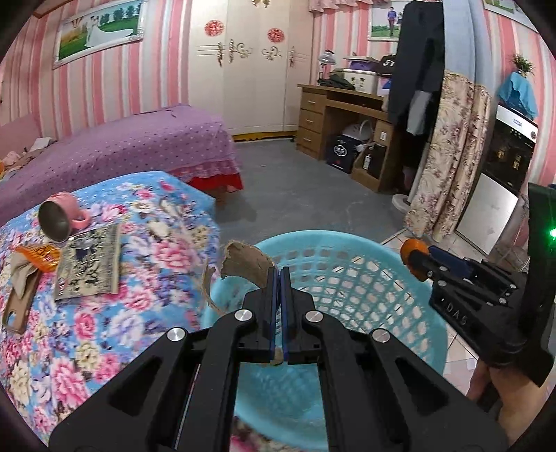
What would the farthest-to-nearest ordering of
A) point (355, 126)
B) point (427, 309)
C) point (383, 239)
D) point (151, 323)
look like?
point (355, 126), point (383, 239), point (427, 309), point (151, 323)

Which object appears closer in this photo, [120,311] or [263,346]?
[263,346]

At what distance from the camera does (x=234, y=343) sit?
0.06m

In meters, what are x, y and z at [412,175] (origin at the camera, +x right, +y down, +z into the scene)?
(1.051, -0.357, 1.419)

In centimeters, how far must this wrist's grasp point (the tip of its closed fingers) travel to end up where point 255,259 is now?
1.9

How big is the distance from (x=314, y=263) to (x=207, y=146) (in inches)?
33.89

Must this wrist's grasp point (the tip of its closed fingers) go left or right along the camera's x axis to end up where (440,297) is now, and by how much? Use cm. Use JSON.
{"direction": "right", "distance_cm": 10.4}

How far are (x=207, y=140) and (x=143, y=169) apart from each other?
334 mm

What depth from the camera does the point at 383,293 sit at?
261 mm

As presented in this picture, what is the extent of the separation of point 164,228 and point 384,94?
1970 mm

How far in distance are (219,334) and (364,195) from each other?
1589 millimetres

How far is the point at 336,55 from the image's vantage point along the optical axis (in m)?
1.79

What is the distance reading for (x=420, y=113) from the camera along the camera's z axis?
93.7 cm

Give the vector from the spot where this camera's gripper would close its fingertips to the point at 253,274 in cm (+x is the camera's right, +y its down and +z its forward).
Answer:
(-1.6, 0.1, 1.1)

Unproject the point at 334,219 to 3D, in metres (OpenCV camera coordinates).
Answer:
(0.326, -0.011, 1.213)

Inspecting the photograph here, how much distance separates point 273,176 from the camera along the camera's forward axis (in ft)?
5.39

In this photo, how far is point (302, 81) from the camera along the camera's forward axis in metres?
2.35

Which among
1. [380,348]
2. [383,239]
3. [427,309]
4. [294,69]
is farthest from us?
[294,69]

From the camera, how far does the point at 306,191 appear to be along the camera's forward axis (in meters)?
1.48

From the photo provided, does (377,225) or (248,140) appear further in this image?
(248,140)

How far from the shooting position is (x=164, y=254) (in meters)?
0.23

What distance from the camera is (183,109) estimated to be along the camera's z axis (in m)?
1.53

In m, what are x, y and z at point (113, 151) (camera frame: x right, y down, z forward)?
(-0.738, -0.316, 0.720)

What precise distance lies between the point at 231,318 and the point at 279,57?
280.9 centimetres

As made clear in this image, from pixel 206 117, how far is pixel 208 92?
119.1 centimetres

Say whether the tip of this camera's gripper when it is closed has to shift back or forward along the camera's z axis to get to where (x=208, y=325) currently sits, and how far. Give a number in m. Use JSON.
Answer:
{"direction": "forward", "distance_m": 0.027}

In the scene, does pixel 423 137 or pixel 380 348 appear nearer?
pixel 380 348
